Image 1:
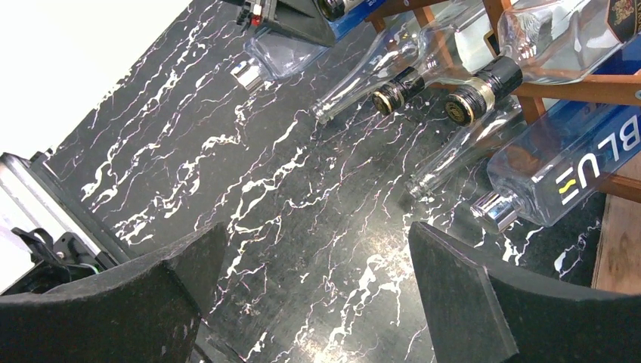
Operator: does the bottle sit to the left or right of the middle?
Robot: right
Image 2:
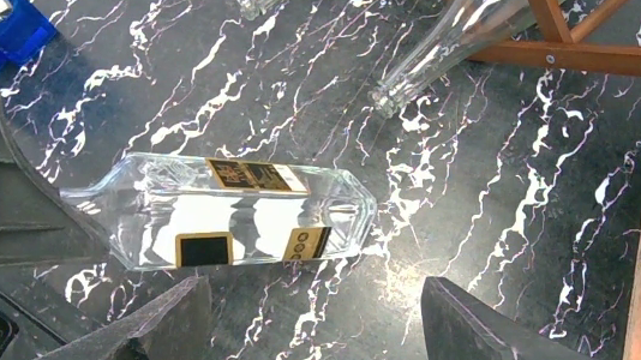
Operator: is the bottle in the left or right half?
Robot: left
